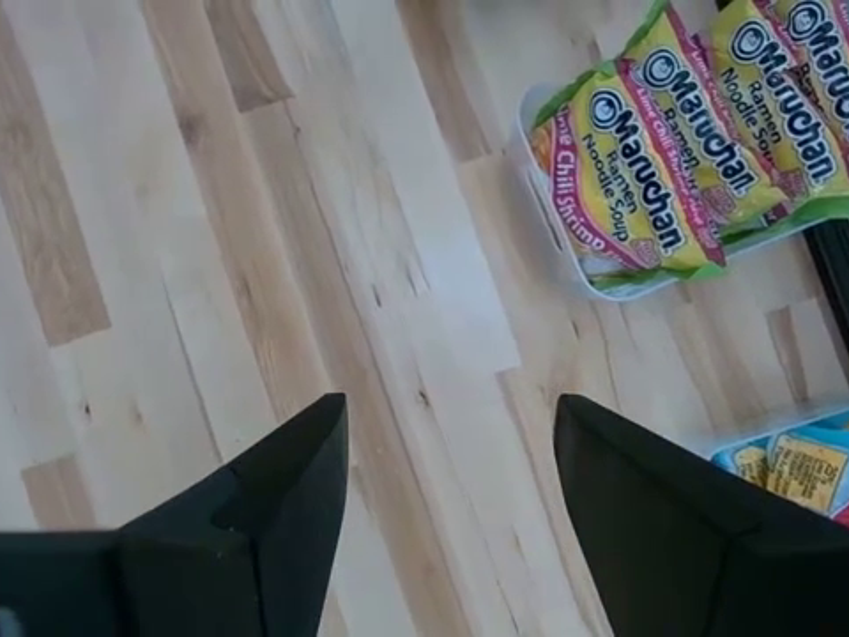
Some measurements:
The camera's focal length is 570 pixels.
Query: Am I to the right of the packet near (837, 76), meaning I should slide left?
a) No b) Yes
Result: a) No
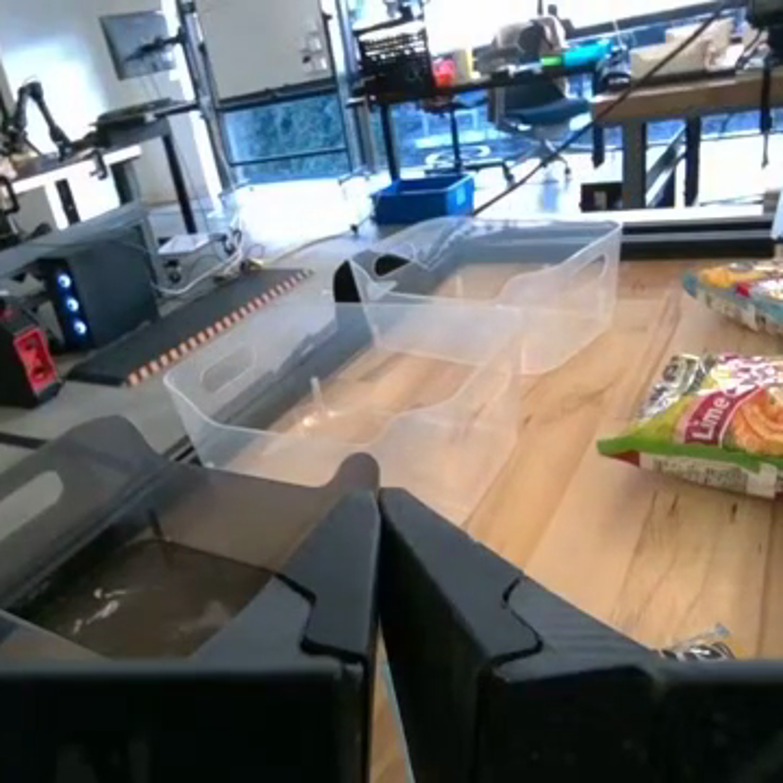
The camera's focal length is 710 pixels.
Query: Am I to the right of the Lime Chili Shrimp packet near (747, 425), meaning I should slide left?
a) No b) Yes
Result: a) No
